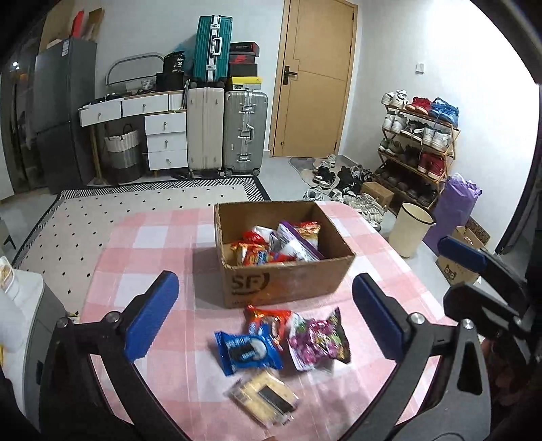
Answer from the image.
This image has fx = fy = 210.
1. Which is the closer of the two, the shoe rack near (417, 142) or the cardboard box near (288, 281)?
the cardboard box
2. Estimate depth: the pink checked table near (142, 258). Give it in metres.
0.440m
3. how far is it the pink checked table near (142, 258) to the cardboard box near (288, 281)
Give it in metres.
0.352m
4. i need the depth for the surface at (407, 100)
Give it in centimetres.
147.5cm
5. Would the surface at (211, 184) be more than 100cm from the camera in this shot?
yes
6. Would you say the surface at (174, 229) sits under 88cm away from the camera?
yes
